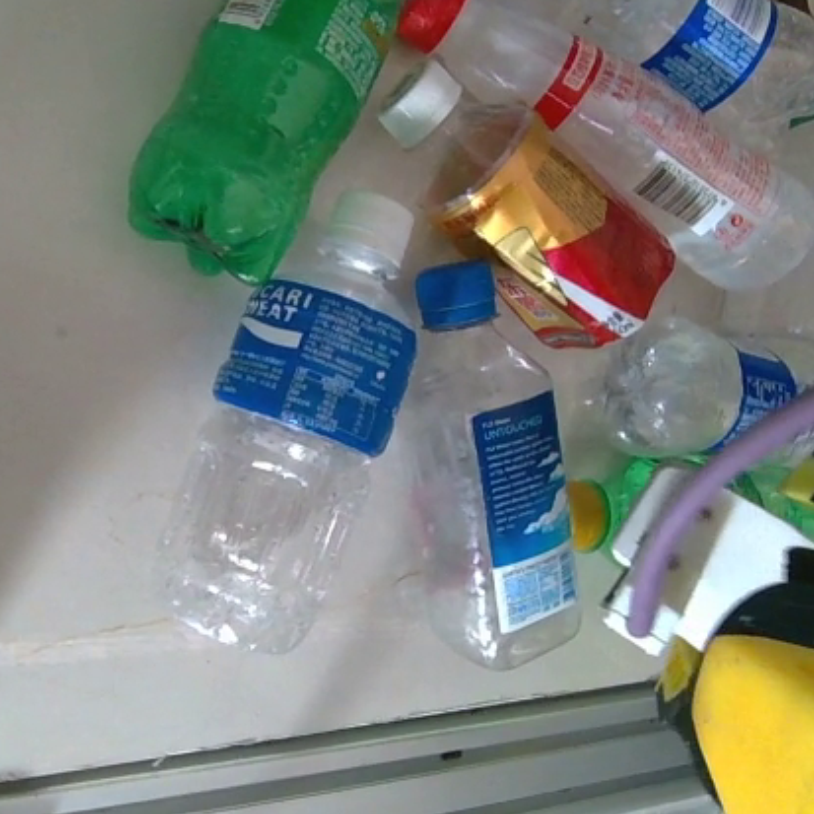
The white-capped bottle @ (316, 373) measures 6.0 centimetres across.
Based on the photo, the length of the white-capped bottle @ (316, 373) is estimated at 16.1 centimetres.
The green bottle @ (294, 46) and the white-capped bottle @ (316, 373) sit about 10.3 centimetres from each other.
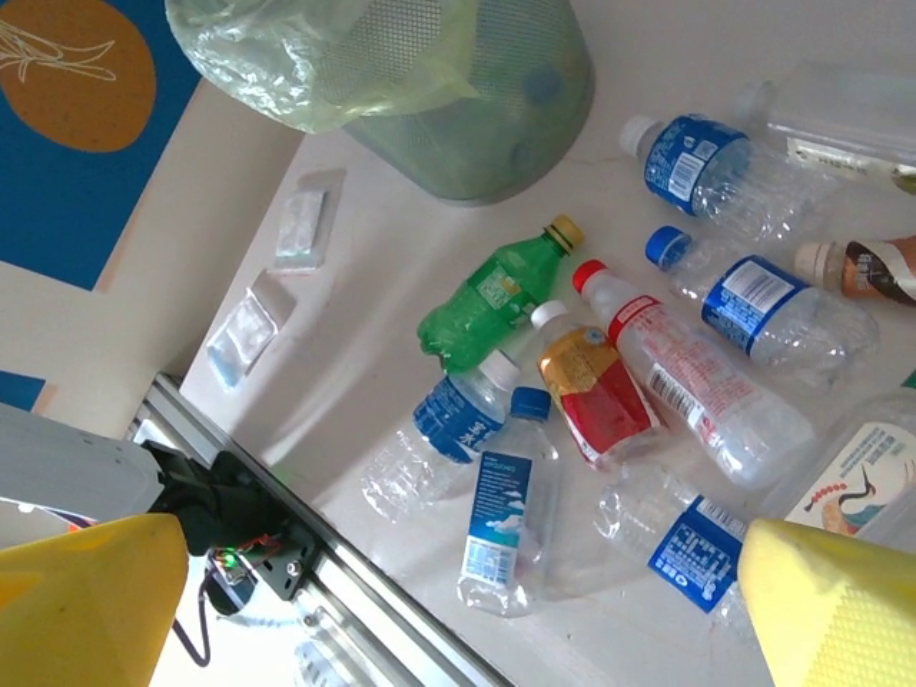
The blue-capped bottle @ (793, 328) measures 5.4 centimetres across.
Based on the photo, the length of the blue-capped bottle @ (793, 328) is estimated at 15.5 centimetres.
The green bottle @ (497, 299) and the blue-capped bottle @ (793, 328) sit about 20.7 centimetres from each other.
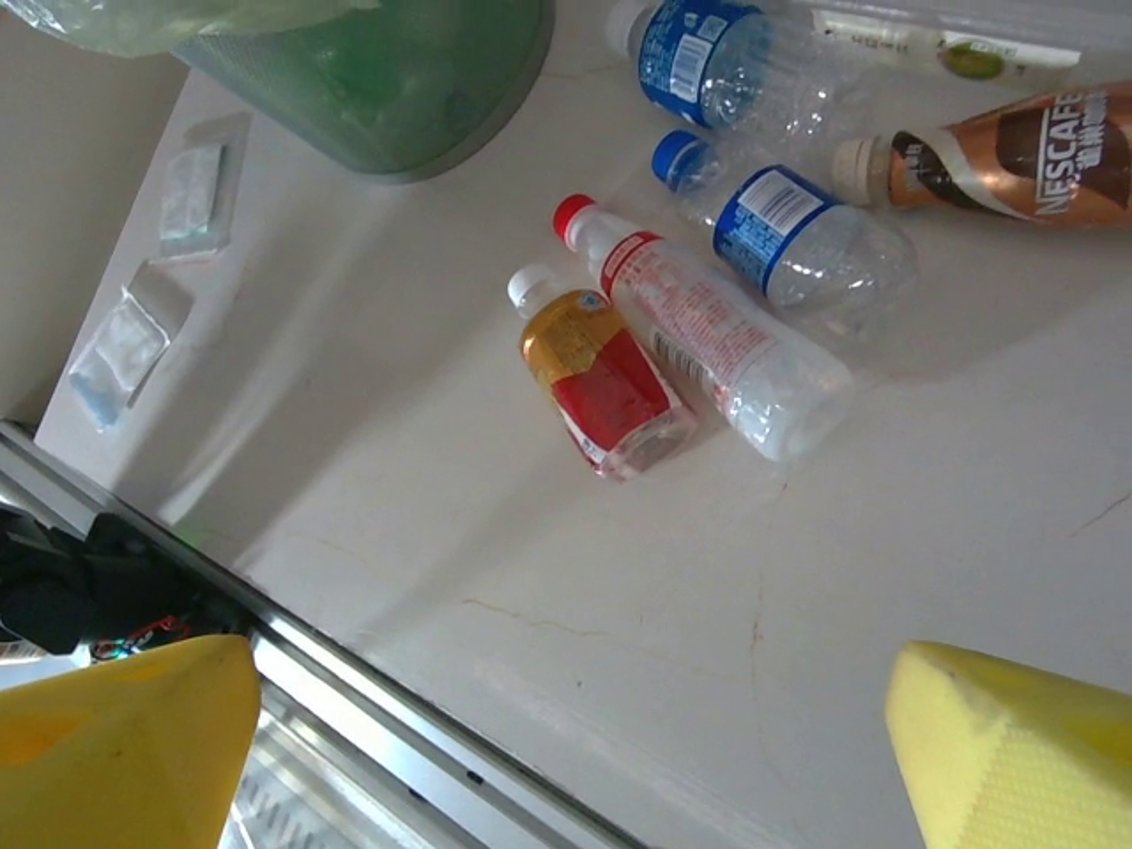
The bottle @ (780, 390) measures 5.1 centimetres across.
